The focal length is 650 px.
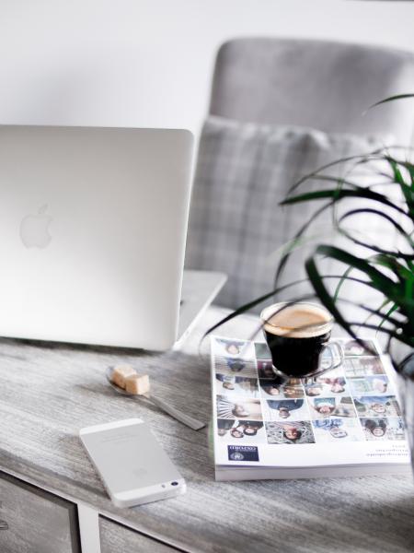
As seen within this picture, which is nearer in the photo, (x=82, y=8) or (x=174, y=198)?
(x=174, y=198)

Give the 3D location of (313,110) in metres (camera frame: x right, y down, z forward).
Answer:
(0.27, -0.42, 1.66)

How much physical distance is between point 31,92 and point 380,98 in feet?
5.02

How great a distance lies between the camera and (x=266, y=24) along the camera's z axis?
6.89 ft

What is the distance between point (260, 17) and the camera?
2102 mm

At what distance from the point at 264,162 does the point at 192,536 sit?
1089 millimetres

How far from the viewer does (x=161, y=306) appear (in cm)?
99

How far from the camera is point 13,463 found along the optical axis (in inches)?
31.4

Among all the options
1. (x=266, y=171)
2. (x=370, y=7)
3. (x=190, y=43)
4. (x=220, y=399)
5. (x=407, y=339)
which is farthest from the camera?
(x=190, y=43)

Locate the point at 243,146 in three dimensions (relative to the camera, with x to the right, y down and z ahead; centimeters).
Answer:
(9, -32, 162)

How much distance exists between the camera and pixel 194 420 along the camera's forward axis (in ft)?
2.83

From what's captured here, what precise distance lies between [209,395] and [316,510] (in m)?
0.27

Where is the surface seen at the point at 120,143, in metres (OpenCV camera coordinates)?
(-0.13, -0.20, 0.96)

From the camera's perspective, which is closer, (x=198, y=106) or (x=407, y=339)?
(x=407, y=339)

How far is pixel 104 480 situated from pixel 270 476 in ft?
0.62

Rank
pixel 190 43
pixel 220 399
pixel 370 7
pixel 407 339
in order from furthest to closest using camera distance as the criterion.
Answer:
pixel 190 43 → pixel 370 7 → pixel 220 399 → pixel 407 339

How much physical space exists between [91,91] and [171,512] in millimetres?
2043

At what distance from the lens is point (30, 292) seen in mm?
1021

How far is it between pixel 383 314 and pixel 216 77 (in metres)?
1.24

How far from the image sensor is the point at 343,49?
5.33 feet

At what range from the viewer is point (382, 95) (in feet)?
5.16

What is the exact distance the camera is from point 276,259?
1.61 m

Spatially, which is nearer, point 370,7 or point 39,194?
point 39,194
